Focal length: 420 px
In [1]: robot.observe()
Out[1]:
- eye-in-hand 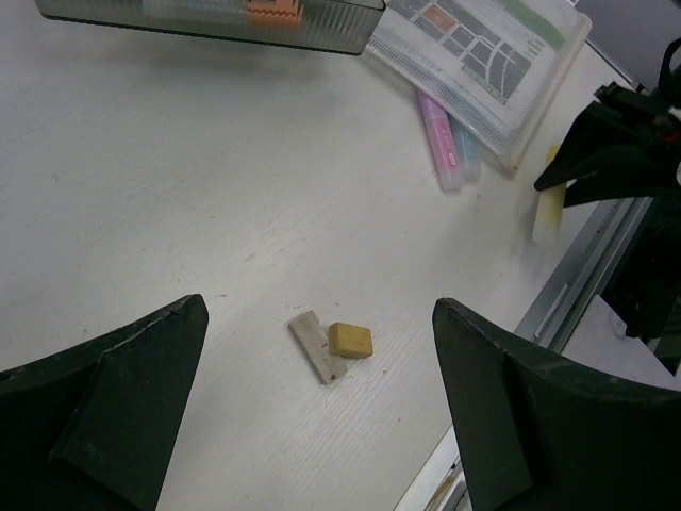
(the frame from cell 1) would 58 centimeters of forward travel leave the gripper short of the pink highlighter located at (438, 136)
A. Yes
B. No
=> B
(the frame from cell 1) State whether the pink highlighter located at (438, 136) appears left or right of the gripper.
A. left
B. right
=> B
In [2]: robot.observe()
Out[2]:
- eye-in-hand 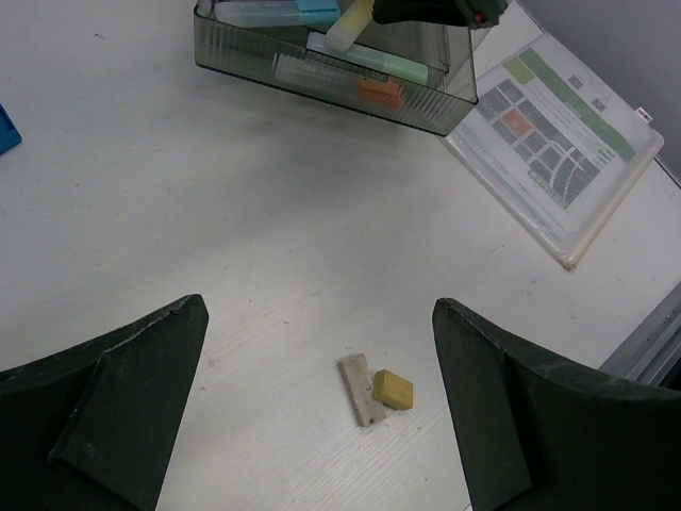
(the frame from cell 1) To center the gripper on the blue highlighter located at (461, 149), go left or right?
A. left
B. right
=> B
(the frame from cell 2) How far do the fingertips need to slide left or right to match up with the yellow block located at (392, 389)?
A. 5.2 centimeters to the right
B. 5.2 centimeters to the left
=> A
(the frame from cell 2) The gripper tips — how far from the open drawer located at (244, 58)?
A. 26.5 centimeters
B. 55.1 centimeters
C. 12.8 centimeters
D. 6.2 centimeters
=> A
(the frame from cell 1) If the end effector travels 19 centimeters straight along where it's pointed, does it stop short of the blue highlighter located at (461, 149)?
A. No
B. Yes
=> B
